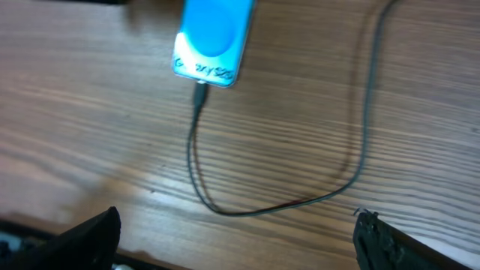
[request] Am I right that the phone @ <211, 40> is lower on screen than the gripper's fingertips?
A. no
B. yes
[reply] A
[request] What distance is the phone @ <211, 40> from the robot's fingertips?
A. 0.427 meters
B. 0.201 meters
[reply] B
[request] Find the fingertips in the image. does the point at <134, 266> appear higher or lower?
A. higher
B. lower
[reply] B
